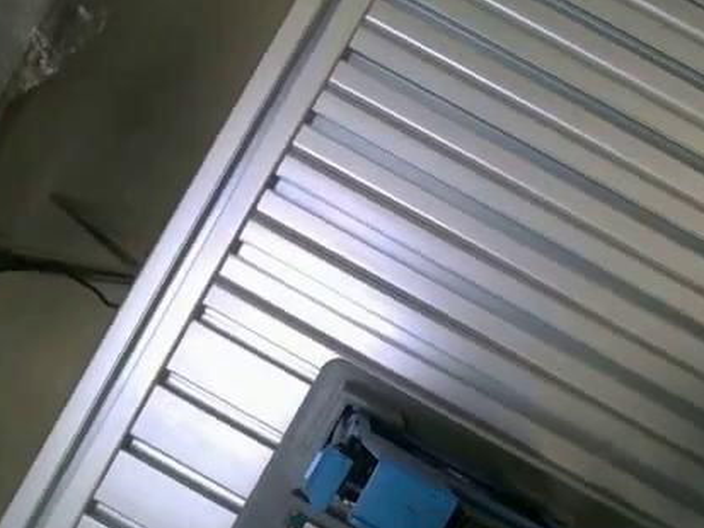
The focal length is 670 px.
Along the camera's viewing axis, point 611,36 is 36.6 cm out.
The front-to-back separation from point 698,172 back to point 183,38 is 89.9 cm.
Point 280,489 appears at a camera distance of 33.9 cm.
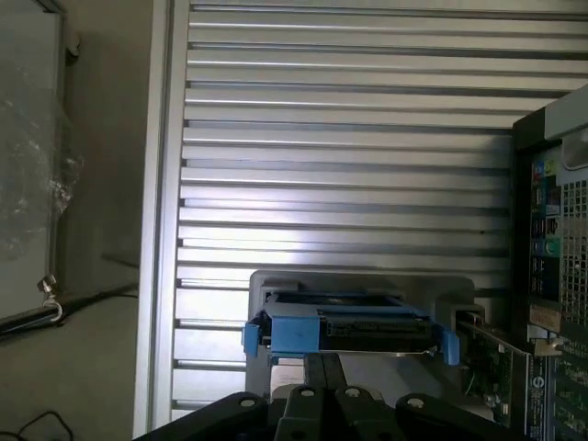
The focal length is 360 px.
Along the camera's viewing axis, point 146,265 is 35.8 cm out.
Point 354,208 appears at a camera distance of 35.4 cm.
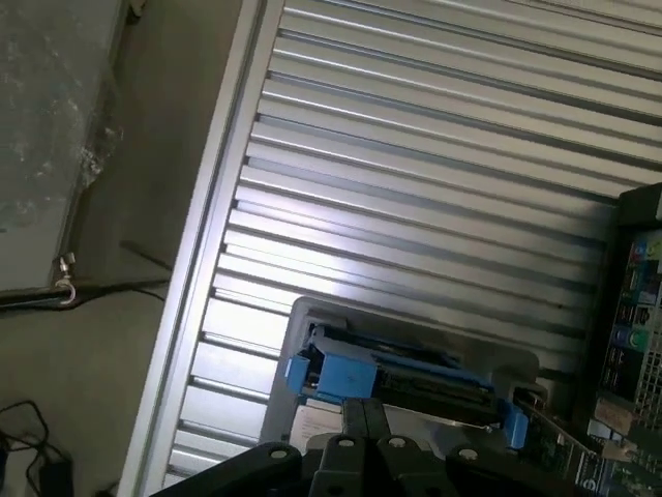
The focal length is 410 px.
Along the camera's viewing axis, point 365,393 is 19.1 cm out.
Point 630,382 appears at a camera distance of 29.9 cm.
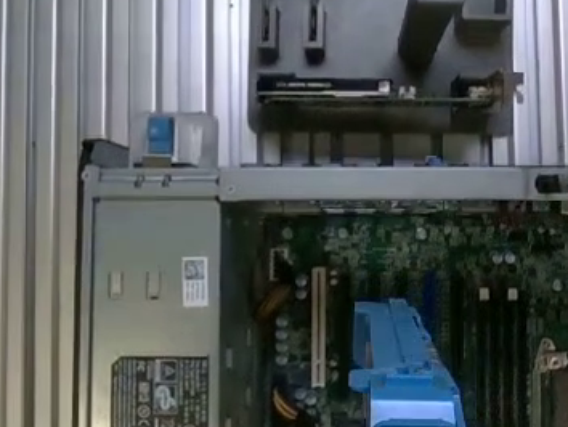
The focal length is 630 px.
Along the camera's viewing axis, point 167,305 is 33.5 cm out.
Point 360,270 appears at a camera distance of 46.9 cm.
